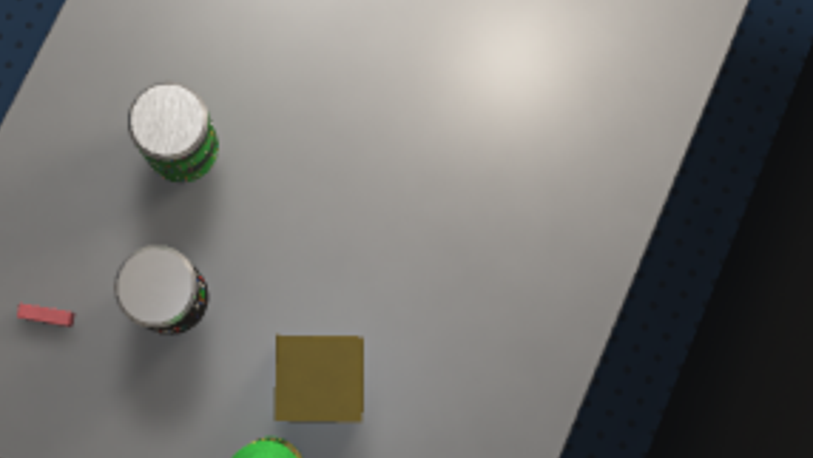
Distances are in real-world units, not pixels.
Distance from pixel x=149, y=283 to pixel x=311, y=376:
6.6 in
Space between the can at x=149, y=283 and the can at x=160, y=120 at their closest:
3.1 in
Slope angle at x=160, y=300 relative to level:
0°
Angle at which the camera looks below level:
80°
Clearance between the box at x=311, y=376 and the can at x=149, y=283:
3.1 in
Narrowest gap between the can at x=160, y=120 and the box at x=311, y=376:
7.1 in
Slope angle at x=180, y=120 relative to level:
0°
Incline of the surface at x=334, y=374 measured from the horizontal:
0°
